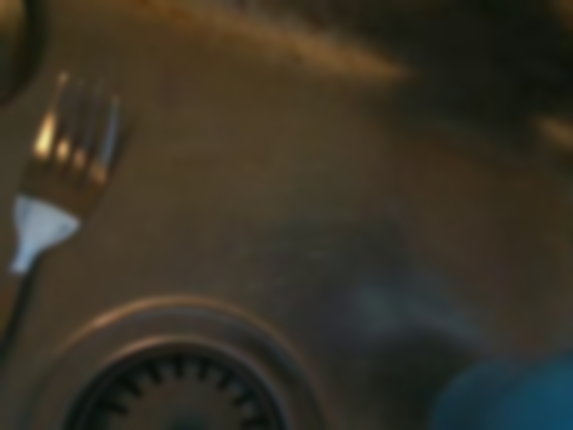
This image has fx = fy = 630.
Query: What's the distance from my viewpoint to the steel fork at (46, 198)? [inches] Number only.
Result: 10.2
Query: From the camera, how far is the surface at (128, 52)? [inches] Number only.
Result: 10.5
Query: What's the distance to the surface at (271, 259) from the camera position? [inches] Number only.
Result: 10.3
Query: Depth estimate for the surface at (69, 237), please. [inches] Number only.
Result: 10.2
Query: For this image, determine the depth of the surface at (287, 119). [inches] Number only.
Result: 10.5
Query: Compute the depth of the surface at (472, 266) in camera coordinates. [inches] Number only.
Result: 10.4
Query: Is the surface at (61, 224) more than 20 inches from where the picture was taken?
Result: No
